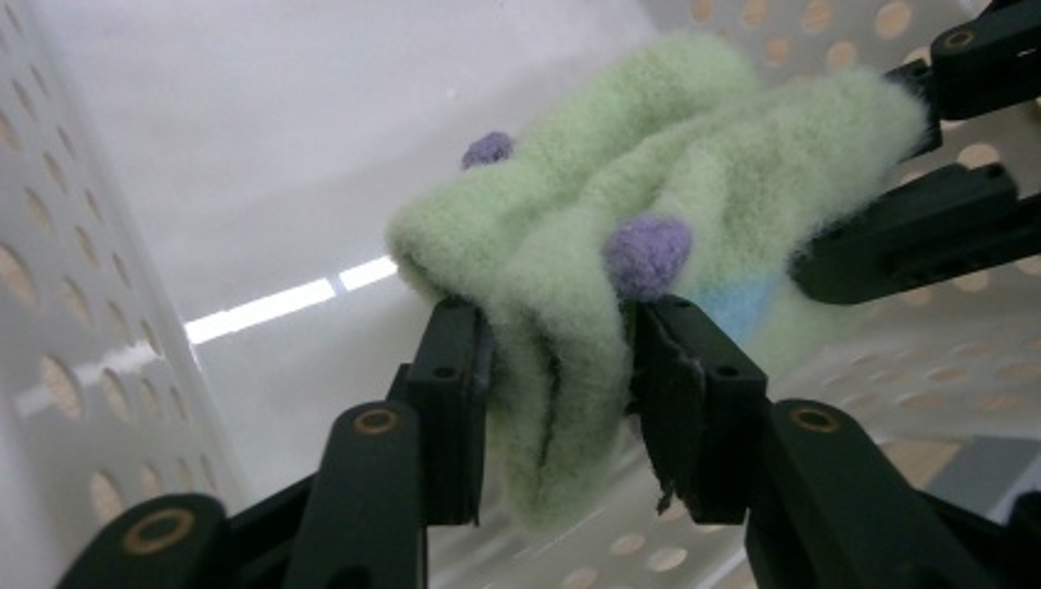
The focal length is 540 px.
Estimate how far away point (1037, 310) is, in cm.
14.3
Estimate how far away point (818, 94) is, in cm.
11.2
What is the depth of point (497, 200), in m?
0.094
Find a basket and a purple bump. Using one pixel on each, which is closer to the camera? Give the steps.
Basket: at (227, 128), depth ≈ 14.6 cm
Purple bump: at (651, 239), depth ≈ 8.7 cm
Compare the depths: 8.7 < 14.6
Closer to the camera: purple bump
